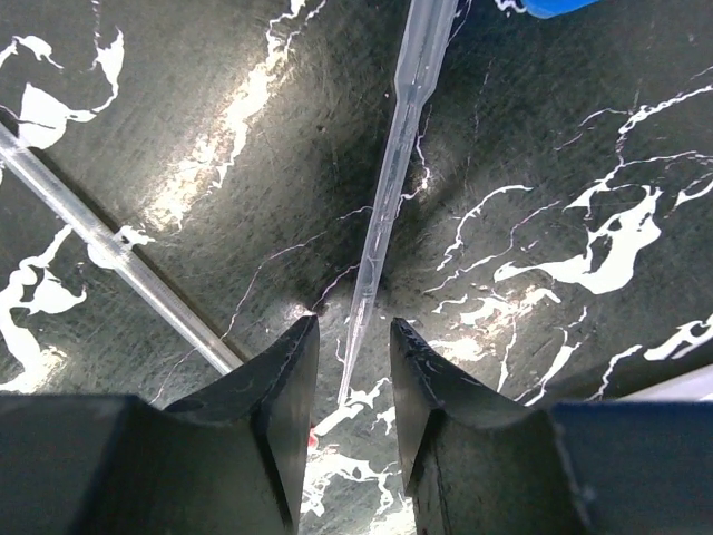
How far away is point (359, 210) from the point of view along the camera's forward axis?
14.2 cm

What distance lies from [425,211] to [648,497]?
118 millimetres

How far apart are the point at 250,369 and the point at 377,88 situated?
3.39 inches

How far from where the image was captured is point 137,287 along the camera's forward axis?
152mm

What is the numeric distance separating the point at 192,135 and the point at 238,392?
86 millimetres

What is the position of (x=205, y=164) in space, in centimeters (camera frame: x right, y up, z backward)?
(-4.8, 3.3, -13.5)

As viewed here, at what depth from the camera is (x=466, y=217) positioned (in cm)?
14.4

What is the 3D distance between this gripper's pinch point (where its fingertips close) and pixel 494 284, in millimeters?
53

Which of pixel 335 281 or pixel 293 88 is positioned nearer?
pixel 293 88

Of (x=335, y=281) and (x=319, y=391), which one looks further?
(x=319, y=391)

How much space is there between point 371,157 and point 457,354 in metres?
0.08

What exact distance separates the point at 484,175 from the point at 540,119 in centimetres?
2.3

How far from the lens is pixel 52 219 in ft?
0.47

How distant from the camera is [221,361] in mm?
165

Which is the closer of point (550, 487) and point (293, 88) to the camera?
point (550, 487)

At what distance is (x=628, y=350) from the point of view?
16.8 cm

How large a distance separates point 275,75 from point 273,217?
0.04m

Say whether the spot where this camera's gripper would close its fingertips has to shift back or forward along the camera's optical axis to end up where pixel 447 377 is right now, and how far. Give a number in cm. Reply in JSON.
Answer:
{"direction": "back", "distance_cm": 5.6}

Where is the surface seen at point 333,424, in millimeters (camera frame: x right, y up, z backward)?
(-10, -64, -182)

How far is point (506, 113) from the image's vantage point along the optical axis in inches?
5.11

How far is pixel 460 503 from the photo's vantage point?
65 millimetres

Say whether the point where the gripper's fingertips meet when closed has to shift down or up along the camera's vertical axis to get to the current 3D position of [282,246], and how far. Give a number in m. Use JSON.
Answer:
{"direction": "up", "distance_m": 0.028}

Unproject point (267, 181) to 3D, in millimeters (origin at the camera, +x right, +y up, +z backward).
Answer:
(-29, 29, -137)

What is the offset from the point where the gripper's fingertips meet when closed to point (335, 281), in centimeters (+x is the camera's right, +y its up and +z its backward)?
(-0.6, 1.6, -0.4)

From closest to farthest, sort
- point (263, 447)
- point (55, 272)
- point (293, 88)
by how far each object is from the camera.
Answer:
point (263, 447)
point (293, 88)
point (55, 272)

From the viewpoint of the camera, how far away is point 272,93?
0.13m

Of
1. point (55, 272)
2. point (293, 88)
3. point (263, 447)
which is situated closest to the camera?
point (263, 447)
